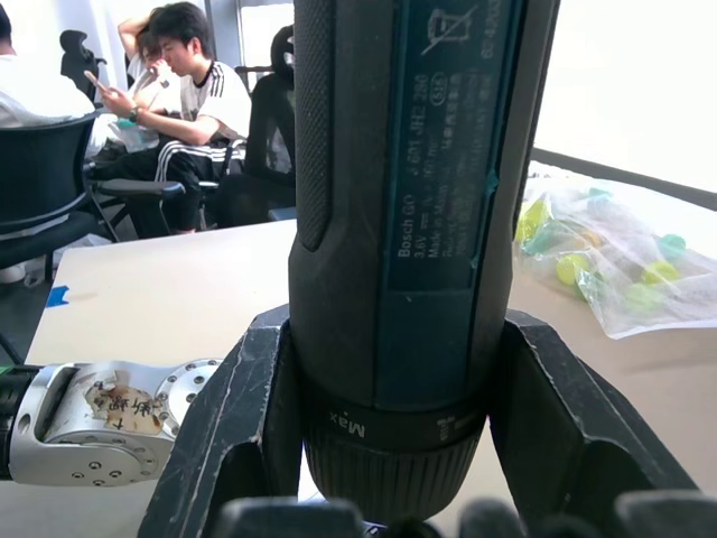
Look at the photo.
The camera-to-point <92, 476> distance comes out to 223 mm.
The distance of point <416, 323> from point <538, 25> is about 42 mm.
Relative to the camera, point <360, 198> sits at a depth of 58 mm.
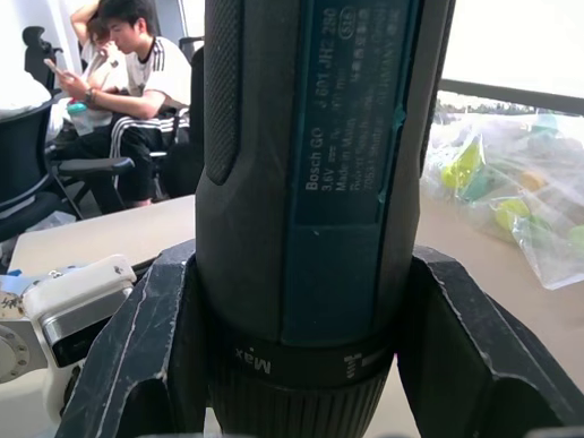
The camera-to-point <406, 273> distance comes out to 75 mm.
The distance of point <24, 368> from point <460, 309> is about 285 mm.
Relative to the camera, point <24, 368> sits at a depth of 265 mm.
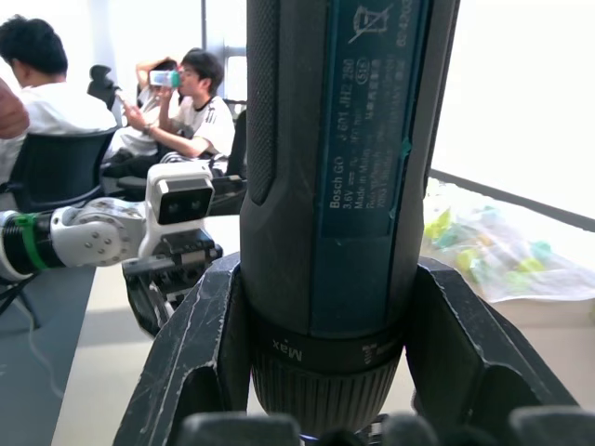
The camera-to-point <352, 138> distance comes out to 58 mm.
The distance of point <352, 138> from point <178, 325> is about 44 mm.
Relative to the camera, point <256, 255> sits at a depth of 70 mm.
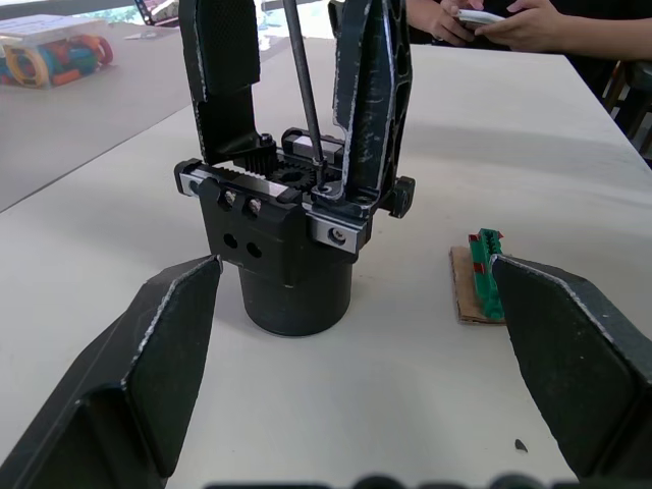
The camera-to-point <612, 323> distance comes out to 65 mm.
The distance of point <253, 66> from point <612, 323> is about 125 mm.
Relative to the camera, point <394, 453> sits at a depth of 125 mm.
